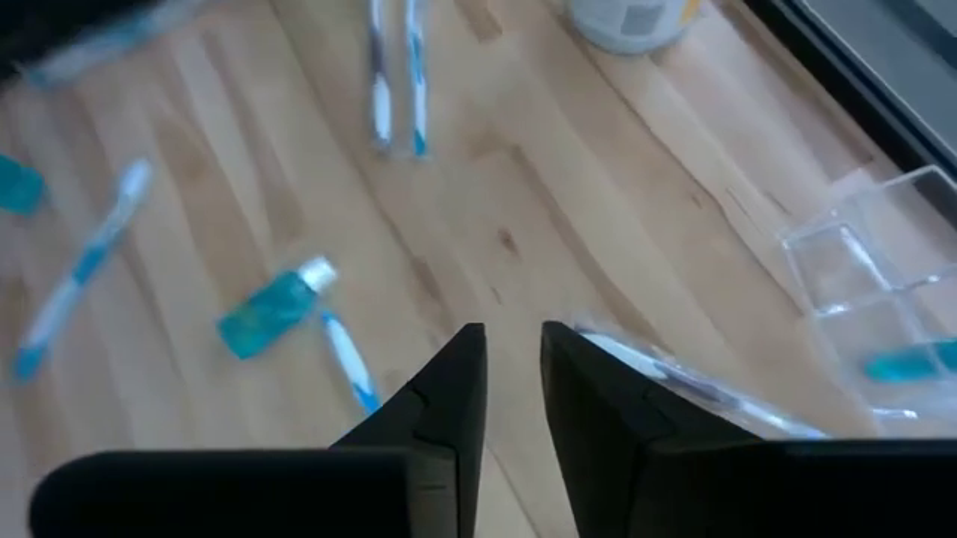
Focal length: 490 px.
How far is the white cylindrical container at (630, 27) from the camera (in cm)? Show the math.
Actual size ≈ 8.3 cm
Edges: (577, 26), (685, 26)
Apparent size = 685 - 577 = 108 px
Distance from the camera = focal length * actual size / apparent size = 490 * 8.3 / 108 = 37.7 cm
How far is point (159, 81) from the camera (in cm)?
43.4
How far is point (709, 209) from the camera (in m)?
0.359
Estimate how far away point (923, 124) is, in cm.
34.4
